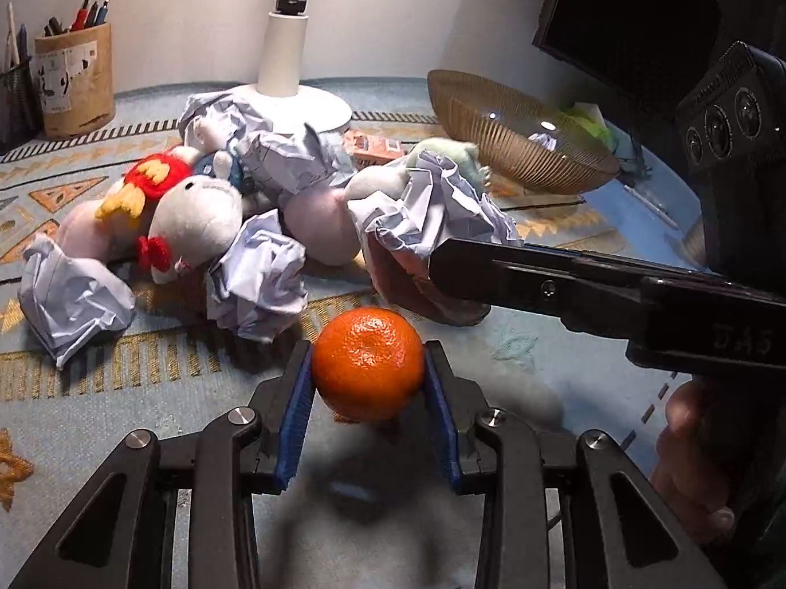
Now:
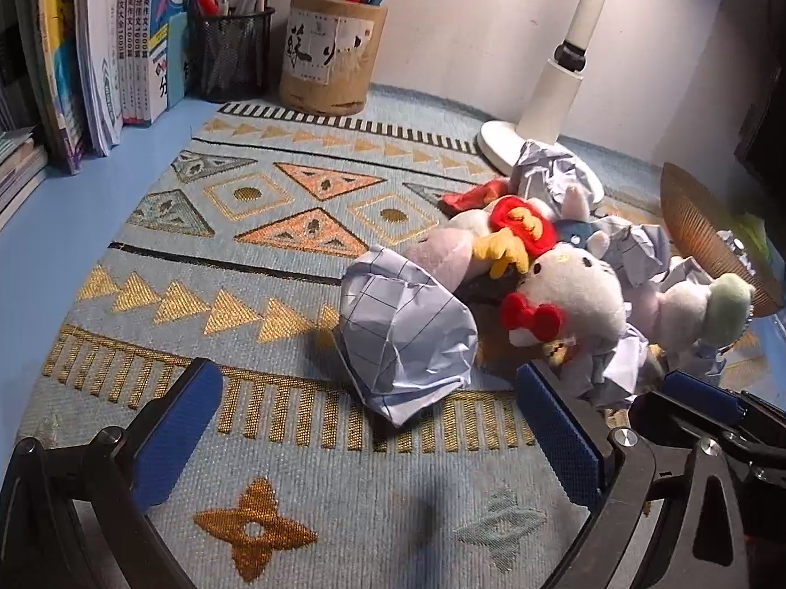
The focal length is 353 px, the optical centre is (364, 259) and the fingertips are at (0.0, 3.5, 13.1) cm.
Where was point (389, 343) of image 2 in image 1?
[37, 303]
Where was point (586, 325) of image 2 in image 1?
[187, 246]
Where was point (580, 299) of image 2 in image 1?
[174, 222]
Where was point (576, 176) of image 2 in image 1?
[236, 111]
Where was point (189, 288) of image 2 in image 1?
out of view
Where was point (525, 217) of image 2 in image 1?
[150, 167]
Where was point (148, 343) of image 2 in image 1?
out of view
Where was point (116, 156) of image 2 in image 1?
out of view
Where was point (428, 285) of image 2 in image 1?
[51, 251]
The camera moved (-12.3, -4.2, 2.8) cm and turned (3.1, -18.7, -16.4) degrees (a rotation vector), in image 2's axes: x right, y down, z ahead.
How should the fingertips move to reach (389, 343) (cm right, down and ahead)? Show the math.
Match in image 1: (37, 303)
Lens distortion: too large to triangulate
Depth by eye ~ 12.7 cm
Right of the camera = (x - centre x) * depth / focal length = (389 - 364) * 12.7 / 353 = 0.9 cm
Down from the camera = (y - centre y) * depth / focal length = (343 - 259) * 12.7 / 353 = 3.0 cm
From the fingertips = (right, down, depth) - fingertips = (0.9, 3.0, 12.7) - (0.0, 3.5, 13.1) = (0.9, -0.5, -0.4) cm
Is that point where the fingertips would close? yes
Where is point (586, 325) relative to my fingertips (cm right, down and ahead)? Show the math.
Match in image 1: (187, 246)
Lens distortion: too large to triangulate
Depth by eye ~ 12.9 cm
Right of the camera ~ 9.6 cm
Down from the camera ~ 2.9 cm
From the fingertips = (right, down, depth) - fingertips = (9.6, 2.9, 12.9) - (0.0, 3.5, 13.1) = (9.6, -0.6, -0.2) cm
Is that point where the fingertips would close? no
